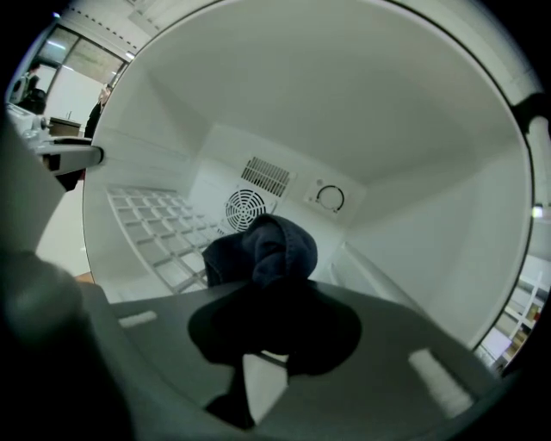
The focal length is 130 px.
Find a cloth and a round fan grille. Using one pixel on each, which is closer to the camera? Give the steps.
Cloth: pixel (269, 248), depth ≈ 10.0 cm
Round fan grille: pixel (245, 207), depth ≈ 23.3 cm
Compare the depths: 10.0 < 23.3
Closer: cloth
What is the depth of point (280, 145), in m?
0.211
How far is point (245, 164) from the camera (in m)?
0.226
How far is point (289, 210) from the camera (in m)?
0.222
